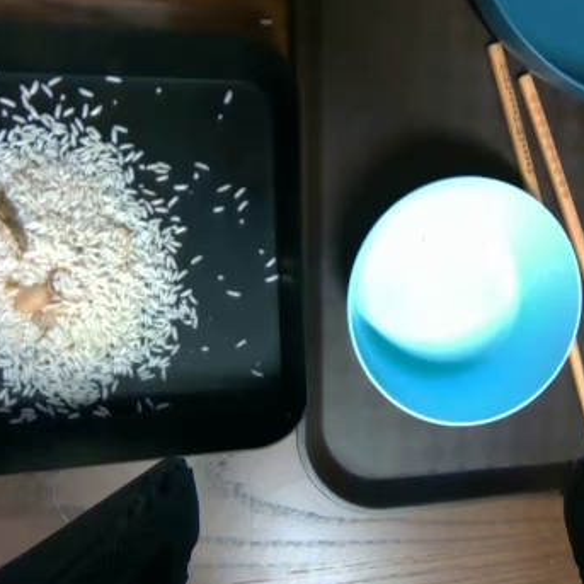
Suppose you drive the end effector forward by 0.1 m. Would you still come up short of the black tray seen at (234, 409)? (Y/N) Y
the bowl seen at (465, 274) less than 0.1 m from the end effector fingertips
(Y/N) N
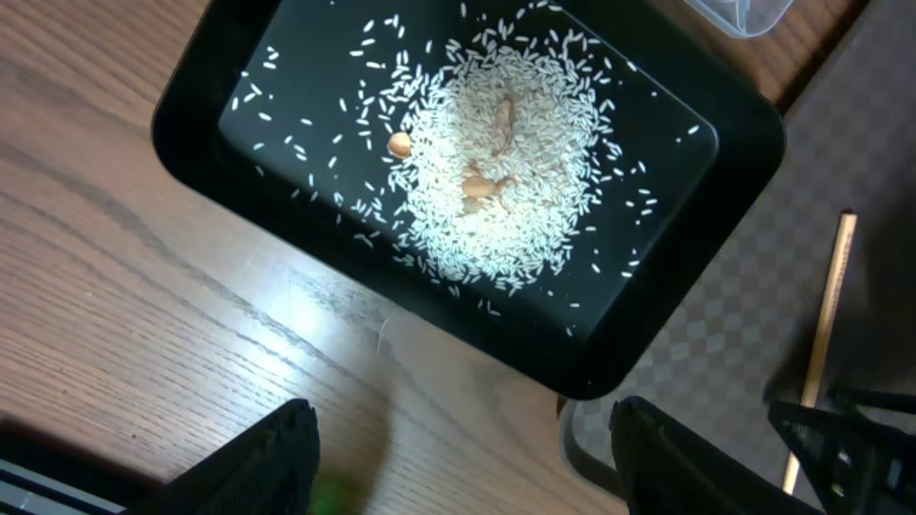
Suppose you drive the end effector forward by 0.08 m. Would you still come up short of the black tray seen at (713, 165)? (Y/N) Y
